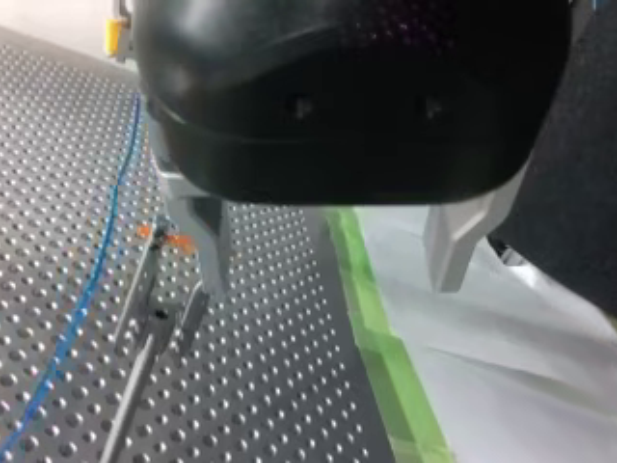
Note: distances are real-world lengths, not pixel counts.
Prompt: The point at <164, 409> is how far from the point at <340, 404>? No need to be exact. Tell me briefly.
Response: Around 13 cm, point to point.

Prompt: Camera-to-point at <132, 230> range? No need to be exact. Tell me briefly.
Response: Estimated at 50 cm.

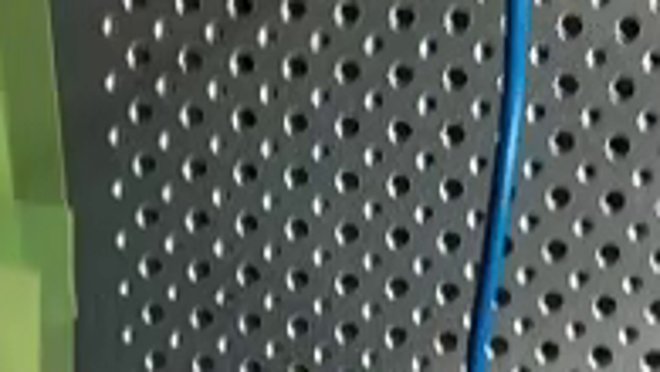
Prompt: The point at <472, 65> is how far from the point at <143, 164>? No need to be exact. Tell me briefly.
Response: Around 14 cm, point to point.

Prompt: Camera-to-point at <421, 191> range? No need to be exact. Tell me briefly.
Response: Estimated at 38 cm.

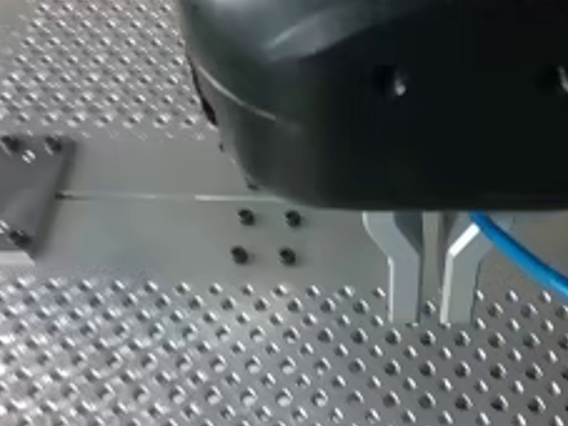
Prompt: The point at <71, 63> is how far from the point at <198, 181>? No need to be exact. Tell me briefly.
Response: Around 16 cm, point to point.

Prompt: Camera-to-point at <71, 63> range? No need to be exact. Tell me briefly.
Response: Estimated at 61 cm.

